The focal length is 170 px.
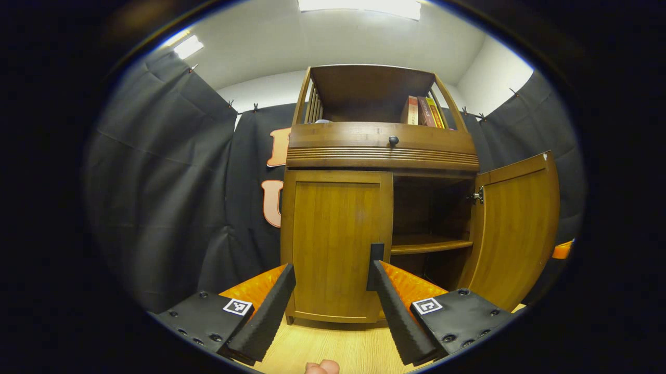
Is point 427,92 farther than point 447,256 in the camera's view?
Yes

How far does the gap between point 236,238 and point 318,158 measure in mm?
844

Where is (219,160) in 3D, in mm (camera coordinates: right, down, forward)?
(-736, -232, 896)

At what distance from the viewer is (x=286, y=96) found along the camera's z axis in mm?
1243

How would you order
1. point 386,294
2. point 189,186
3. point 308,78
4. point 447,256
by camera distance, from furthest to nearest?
1. point 189,186
2. point 308,78
3. point 447,256
4. point 386,294

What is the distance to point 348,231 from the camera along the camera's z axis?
378 millimetres

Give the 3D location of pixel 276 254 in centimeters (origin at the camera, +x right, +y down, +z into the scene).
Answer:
(-34.2, 44.7, 92.1)

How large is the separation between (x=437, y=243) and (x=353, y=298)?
0.290m

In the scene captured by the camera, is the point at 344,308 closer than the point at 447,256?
Yes

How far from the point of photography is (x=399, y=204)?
70.0 centimetres

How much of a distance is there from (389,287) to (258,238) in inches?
39.92

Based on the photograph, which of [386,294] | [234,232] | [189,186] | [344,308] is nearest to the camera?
[386,294]

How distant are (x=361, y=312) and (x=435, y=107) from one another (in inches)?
36.71

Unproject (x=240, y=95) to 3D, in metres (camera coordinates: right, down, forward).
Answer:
(-1.010, -1.209, 1.341)

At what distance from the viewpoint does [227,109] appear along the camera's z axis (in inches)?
37.26

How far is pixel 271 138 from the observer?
1029 mm

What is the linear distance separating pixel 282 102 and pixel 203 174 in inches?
37.43

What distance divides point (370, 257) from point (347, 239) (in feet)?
0.238

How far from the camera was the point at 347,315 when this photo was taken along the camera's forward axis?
0.342 m

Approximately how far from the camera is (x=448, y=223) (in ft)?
1.662

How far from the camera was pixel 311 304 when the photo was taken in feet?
1.176

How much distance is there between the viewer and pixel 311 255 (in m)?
0.380

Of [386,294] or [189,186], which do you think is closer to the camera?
[386,294]
